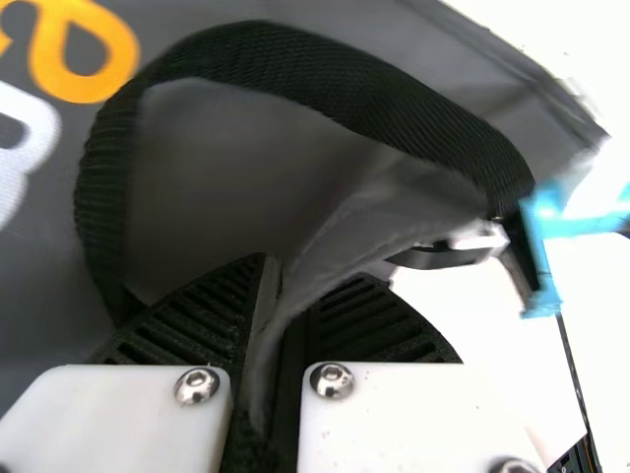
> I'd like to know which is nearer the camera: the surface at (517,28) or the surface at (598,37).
the surface at (517,28)
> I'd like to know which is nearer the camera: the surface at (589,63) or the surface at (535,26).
the surface at (535,26)
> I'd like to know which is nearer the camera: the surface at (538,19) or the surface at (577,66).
the surface at (538,19)
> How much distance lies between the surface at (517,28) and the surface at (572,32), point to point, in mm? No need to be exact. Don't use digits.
one hundred twenty-seven millimetres
